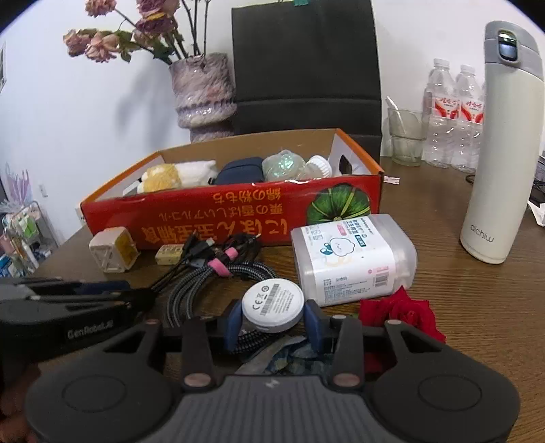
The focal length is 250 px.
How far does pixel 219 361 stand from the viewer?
0.488ft

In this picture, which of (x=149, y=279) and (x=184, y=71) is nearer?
(x=149, y=279)

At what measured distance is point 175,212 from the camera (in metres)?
0.222

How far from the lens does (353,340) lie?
75 millimetres

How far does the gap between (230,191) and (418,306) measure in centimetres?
16.4

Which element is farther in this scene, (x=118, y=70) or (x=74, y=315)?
(x=118, y=70)

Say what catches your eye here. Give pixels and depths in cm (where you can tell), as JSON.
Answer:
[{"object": "white round puck", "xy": [272, 302], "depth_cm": 13.4}, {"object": "red rose", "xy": [398, 310], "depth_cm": 12.4}, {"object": "vase", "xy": [204, 92], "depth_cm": 39.2}, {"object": "glass", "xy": [405, 136]}, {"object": "white thermos", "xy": [497, 152]}, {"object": "cotton-swab box", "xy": [353, 256], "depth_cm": 15.6}]

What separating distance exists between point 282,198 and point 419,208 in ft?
0.633

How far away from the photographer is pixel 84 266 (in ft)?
0.834

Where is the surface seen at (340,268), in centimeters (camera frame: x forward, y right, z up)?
(15.2, 4.1, -1.4)

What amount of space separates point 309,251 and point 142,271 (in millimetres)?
172

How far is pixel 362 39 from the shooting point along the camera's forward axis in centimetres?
27.0

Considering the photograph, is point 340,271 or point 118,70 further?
point 118,70

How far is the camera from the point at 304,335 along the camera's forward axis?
14.7 centimetres

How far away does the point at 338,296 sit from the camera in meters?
0.160

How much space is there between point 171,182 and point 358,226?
24.4 centimetres

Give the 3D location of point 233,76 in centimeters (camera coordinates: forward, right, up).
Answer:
(43.0, -8.3, 34.6)

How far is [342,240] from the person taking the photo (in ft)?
0.553
